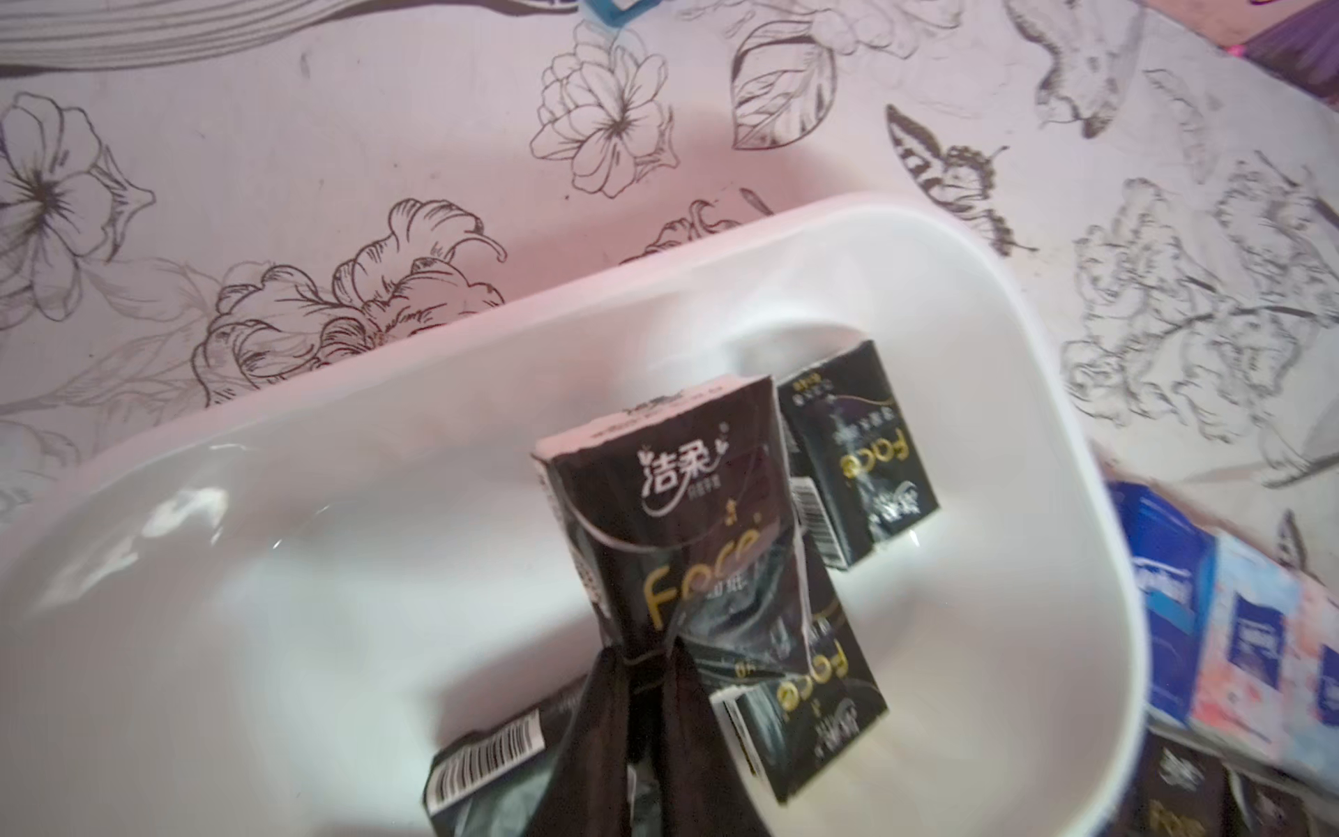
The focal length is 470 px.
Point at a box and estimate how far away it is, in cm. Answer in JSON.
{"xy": [1169, 545], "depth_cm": 18.3}
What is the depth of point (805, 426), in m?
0.153
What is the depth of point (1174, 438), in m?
0.230
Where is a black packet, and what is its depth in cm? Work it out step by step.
Location: (862, 489)
Edges: (810, 365), (882, 541)
Apparent span = √((882 − 810)² + (541 − 365)²) = 190 px
Real span ≈ 6.1 cm
Depth = focal length × real span ÷ apparent span = 470 × 6.1 ÷ 190 = 15.1 cm
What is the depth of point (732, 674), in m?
0.093
